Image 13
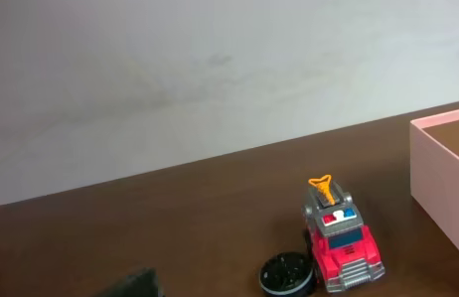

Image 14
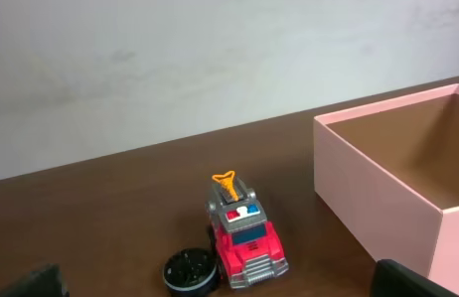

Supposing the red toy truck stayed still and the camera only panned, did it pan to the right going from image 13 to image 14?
yes
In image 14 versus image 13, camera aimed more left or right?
right
